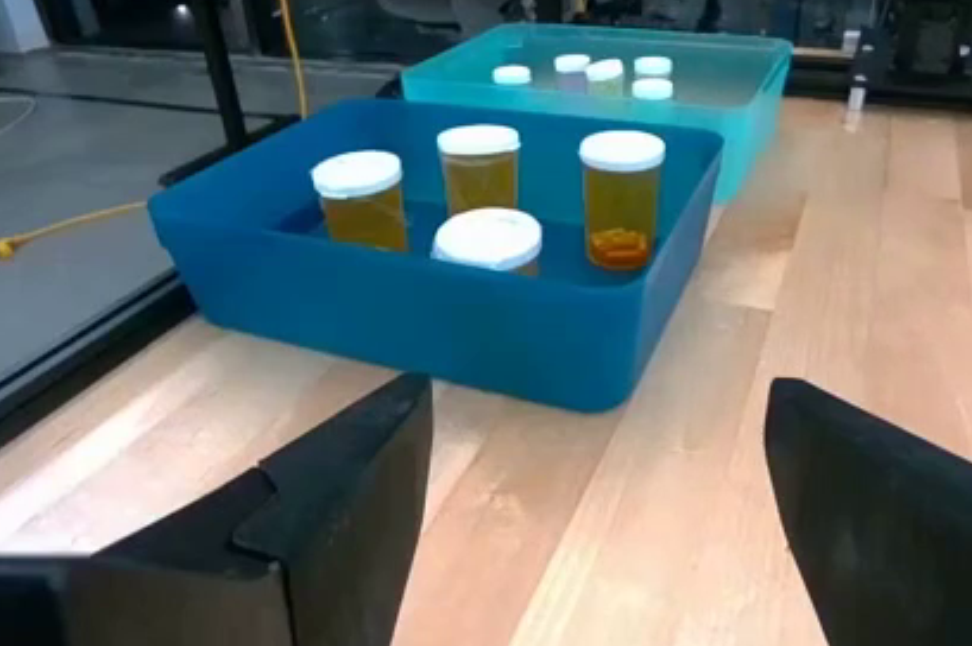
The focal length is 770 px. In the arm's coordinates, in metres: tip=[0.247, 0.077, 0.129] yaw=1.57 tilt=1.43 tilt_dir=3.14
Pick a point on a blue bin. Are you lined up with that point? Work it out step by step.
Blue bin: pixel (457, 312)
Spot straight below the gripper: below the picture
Error right in the picture ≈ -0.043 m
Error up in the picture ≈ 0.189 m
Picture right, in the arm's axes = (cos(yaw), sin(yaw)) = (cos(1.57), sin(1.57)) = (0.001, 1.000)
Picture up, in the arm's axes = (-sin(yaw), cos(yaw)) = (-1.000, 0.001)
Move = error right × picture right + error up × picture up = -0.043 × (0.001, 1.000) + 0.189 × (-1.000, 0.001) = (-0.189, -0.043) m
New position = tip + move = (0.247, 0.077) + (-0.189, -0.043) = (0.058, 0.034) m
Distance to move = √((-0.189)² + (-0.043)²) = 0.194 m
Lined up (within 0.02 m)? 0.194 ≥ 0.02, so no
